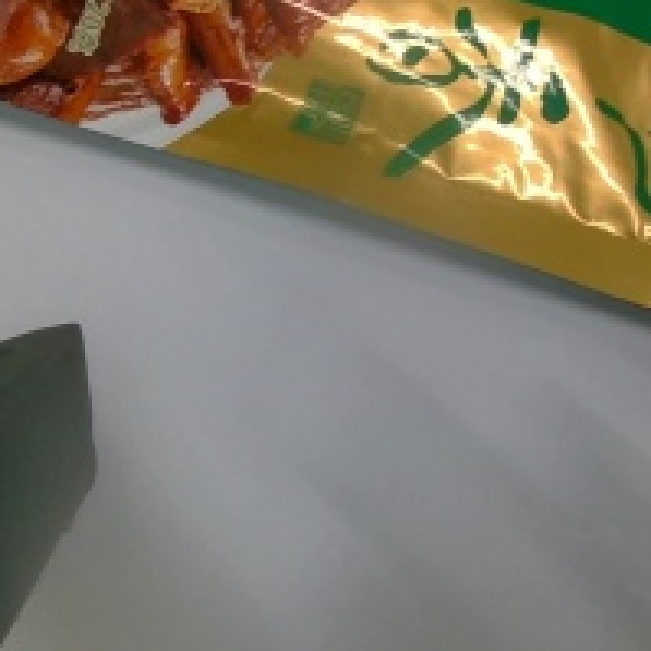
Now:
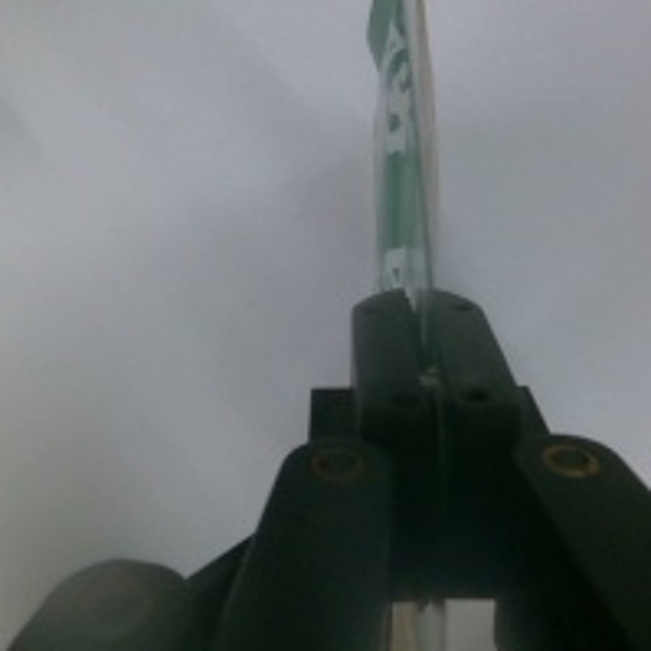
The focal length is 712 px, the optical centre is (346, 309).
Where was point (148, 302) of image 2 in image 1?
[133, 194]
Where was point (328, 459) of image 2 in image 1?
on the gripper
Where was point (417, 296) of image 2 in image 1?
moved
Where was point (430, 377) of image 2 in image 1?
on the gripper
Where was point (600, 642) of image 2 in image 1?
on the gripper
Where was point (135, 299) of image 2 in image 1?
[107, 192]
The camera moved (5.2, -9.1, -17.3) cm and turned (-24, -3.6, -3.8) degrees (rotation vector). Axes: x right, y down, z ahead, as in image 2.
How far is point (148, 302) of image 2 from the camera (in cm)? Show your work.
Match in image 1: (133, 194)
Lens distortion: small
With the camera's turn undone = (133, 194) rotated by (24, 3.6, 3.8) degrees = (168, -167)
Shift in y = -167 - 302 = -469 px
Pixels from centre = -167 - 309 = -476 px
Depth = (focal length × move down - pixels from centre × move ahead) / shift = (712 × (-9.1) - (-476) × (-17.3)) / (-469) = (-6479.2 - 8234.8) / (-469) = -14714 / (-469) = 31.4 cm
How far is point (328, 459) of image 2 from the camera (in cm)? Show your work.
Match in image 1: it moves with the camera, so can't triangulate
Depth by eye ≈ 7.5 cm
